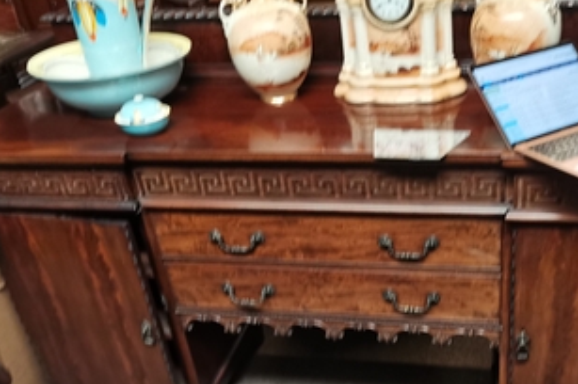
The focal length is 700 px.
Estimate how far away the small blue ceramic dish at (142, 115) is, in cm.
131.4
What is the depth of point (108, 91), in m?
1.40
